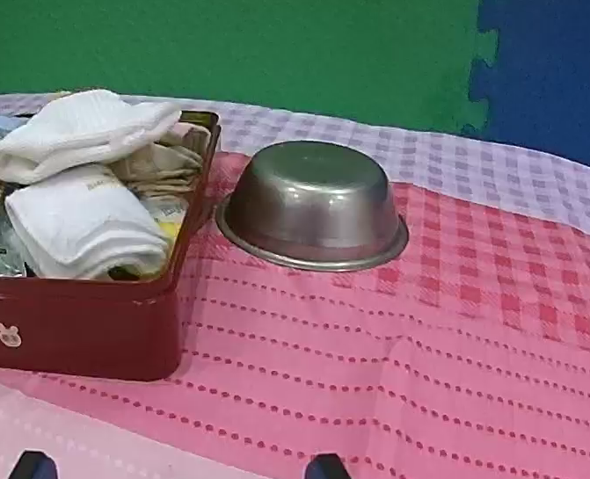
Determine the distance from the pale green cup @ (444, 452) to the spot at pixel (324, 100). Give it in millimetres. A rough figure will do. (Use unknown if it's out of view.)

unknown

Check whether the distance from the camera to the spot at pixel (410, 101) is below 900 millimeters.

Yes.

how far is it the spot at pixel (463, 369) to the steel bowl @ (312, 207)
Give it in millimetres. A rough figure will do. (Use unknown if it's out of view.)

126

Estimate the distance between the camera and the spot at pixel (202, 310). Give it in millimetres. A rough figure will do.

266

